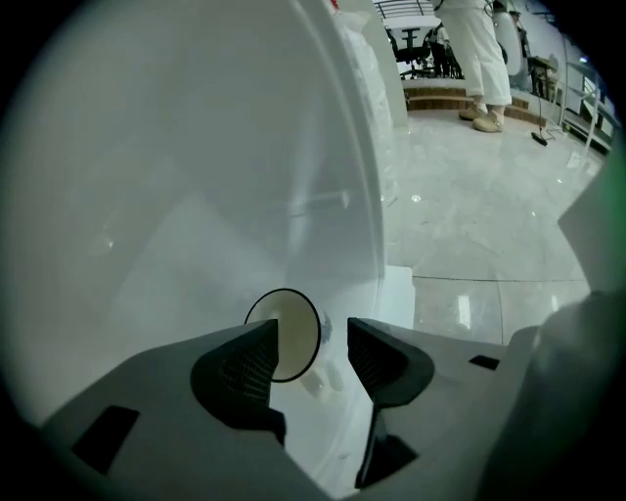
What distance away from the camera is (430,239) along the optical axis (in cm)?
28.0

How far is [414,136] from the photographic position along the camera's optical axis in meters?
0.604

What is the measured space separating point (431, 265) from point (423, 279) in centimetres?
3.7

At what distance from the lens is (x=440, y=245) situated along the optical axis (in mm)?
262

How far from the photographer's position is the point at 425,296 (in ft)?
0.739

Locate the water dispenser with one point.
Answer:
(166,176)

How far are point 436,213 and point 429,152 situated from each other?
16.33 inches

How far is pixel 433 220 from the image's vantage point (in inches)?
11.85

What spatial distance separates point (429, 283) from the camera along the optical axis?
0.765 ft

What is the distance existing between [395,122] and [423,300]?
1155 mm

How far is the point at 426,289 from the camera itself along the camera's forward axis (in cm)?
23.0

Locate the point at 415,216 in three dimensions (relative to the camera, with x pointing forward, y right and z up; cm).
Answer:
(33.1, 26.5, 8.2)

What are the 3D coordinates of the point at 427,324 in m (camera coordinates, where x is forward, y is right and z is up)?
(0.198, 0.198, -0.129)

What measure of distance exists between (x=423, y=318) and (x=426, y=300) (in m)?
0.033

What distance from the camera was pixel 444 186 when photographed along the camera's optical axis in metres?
0.342
